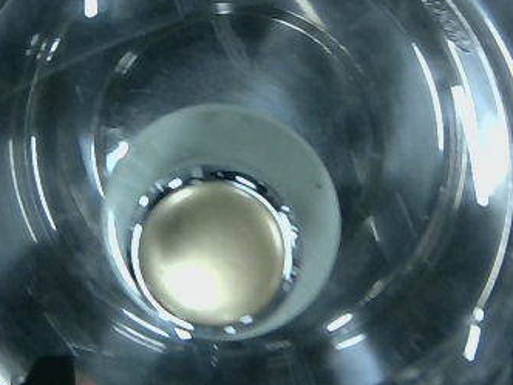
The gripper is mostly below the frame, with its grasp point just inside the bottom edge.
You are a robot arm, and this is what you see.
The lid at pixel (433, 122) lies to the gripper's right.
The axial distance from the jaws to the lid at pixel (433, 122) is 0.133 m.
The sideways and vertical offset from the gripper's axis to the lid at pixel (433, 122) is 0.068 m to the right and 0.040 m up.
